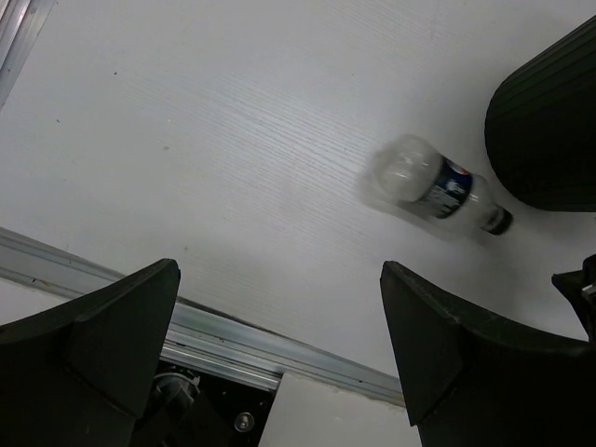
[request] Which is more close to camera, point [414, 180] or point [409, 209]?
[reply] point [414, 180]
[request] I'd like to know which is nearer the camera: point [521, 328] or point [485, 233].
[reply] point [521, 328]
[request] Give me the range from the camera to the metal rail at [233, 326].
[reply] ~0.385 meters
